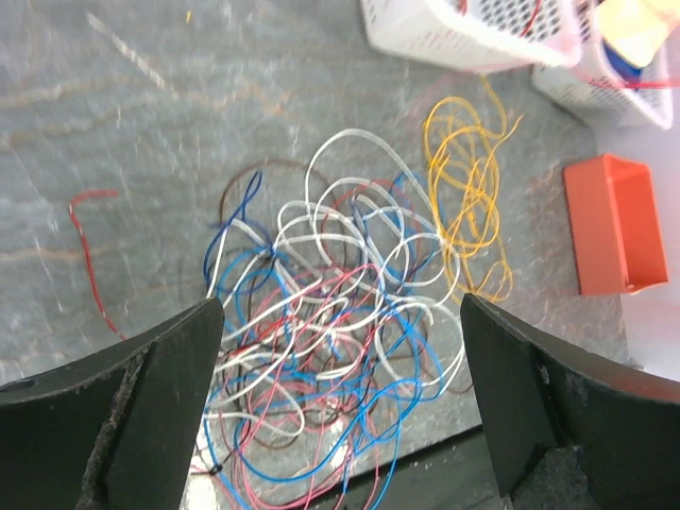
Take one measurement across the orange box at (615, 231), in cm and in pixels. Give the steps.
Physical size ≈ 19.2 cm
Opposite edges: (604, 154), (625, 293)
Size in the image = √((625 - 604)² + (293 - 154)²) = 141 px
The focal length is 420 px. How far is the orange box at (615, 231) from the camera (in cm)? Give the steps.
Distance = focal length · physical size / size in the image = 420 · 19.2 / 141 = 57.2 cm
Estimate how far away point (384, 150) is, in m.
0.399
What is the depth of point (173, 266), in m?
0.270
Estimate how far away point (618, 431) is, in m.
0.064
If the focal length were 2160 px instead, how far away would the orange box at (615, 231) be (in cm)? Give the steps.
Distance = focal length · physical size / size in the image = 2160 · 19.2 / 141 = 294.1 cm
